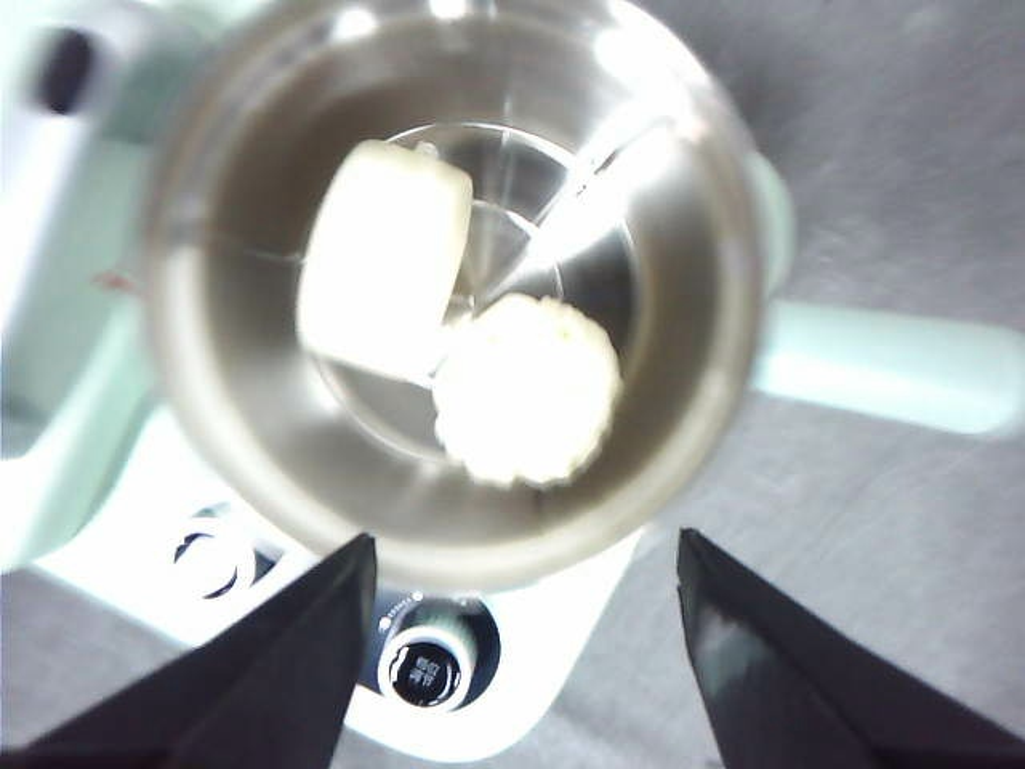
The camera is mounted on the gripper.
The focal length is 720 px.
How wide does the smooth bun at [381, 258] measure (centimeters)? 3.9
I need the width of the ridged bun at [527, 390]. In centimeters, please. 5.0
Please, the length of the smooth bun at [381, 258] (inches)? 2.4
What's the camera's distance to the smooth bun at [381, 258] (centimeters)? 18.6
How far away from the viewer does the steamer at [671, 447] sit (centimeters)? 18.1
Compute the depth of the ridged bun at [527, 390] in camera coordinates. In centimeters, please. 19.6
